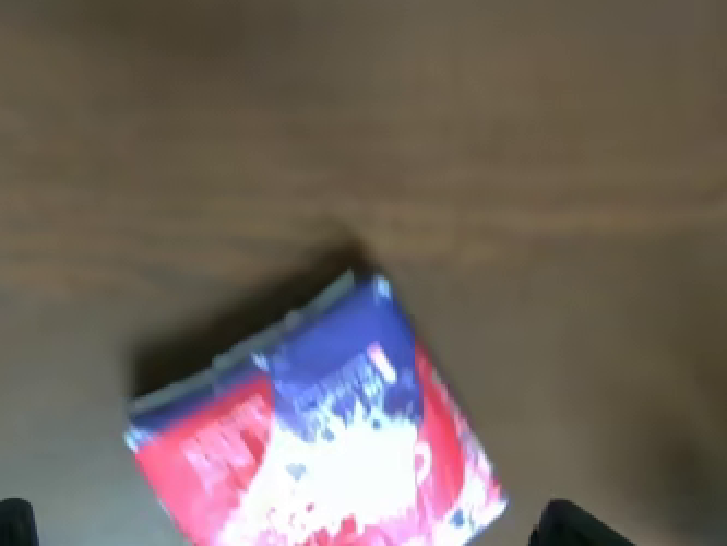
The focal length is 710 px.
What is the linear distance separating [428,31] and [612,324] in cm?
19.4

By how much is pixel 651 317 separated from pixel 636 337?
0.016 m

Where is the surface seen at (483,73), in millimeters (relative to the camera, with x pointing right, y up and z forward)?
(65, 112, 410)

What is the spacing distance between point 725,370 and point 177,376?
0.320 meters

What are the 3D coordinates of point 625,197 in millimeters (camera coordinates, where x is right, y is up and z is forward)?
(150, 43, 432)

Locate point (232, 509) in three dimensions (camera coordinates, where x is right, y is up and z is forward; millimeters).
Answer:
(-54, -97, 285)

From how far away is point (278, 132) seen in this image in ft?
1.202

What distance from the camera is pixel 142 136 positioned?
343 mm

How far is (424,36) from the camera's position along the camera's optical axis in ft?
1.313

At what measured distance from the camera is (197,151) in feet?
1.153

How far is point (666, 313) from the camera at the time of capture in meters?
0.433

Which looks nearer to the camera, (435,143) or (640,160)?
(435,143)

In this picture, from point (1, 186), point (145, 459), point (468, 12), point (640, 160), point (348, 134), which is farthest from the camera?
point (640, 160)

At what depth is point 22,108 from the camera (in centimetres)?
32.5

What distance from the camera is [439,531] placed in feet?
1.028

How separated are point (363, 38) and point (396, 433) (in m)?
0.212

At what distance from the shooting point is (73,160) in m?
0.330

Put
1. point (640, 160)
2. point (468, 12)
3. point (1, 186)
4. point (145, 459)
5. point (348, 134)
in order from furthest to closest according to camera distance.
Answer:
point (640, 160) > point (468, 12) > point (348, 134) > point (1, 186) > point (145, 459)

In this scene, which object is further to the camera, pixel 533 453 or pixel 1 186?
pixel 533 453

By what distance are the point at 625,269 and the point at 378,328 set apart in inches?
7.21

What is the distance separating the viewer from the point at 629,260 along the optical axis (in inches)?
16.85

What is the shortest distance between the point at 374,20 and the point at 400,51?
22 millimetres

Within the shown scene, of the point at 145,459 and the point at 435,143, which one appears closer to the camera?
the point at 145,459
